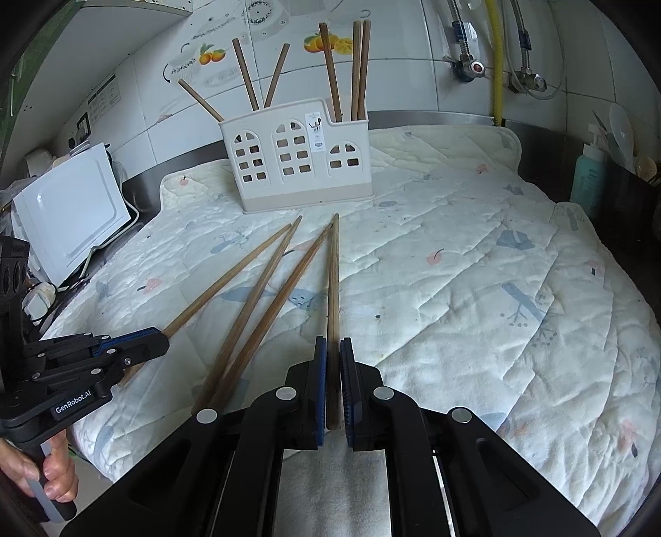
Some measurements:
is the surface at 288,264 closer than 50 centimetres to the camera
True or false?

true

28 centimetres — is the surface at 161,325 closer than that to the camera? True or false?

true

What is the range offset of the surface at 277,136 behind the surface at 476,339? Report lengths in centimetres. No need to be exact.

14

Depth to the surface at 465,347, please. Report lengths in centimetres. No need to be exact.

13

